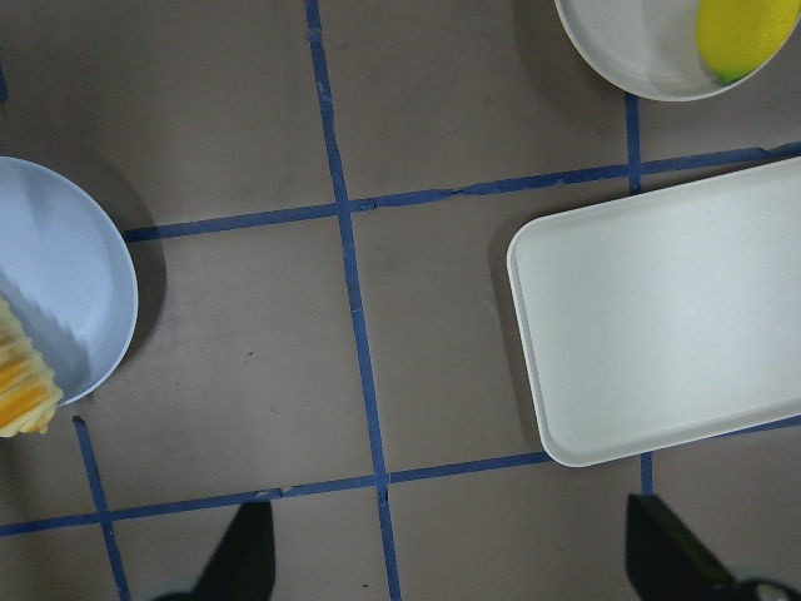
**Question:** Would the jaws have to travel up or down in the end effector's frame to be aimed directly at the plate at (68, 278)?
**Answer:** To aim directly at the plate at (68, 278), the end effector must shift, in its own frame, up.

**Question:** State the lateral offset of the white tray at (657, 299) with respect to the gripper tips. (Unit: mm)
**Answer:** 203 mm right to line up with the white tray at (657, 299).

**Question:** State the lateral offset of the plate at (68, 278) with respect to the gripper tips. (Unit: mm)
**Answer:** 284 mm left to line up with the plate at (68, 278).

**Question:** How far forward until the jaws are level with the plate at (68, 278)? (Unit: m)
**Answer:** Approximately 0.313 m.

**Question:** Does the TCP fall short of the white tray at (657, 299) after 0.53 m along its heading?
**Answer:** No.

